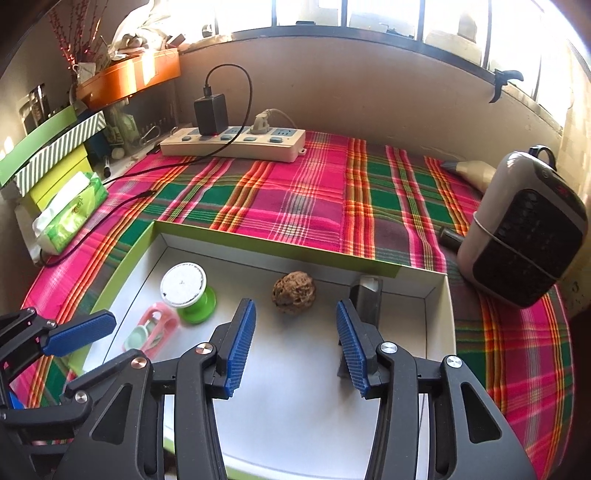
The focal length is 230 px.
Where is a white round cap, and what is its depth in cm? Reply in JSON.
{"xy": [183, 284], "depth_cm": 13.4}
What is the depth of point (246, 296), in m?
0.164
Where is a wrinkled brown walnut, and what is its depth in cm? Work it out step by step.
Position in the image: (294, 292)
Edges: (275, 305), (313, 281)
Span in pixels = √((313 - 275)² + (305 - 281)²) = 45 px
Physical span ≈ 2.9 cm
Distance = focal length · physical span / span in pixels = 230 · 2.9 / 45 = 14.8 cm
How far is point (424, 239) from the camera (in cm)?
20.8
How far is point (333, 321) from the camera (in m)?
0.151
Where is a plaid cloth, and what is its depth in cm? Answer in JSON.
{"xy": [354, 197], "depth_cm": 25.1}
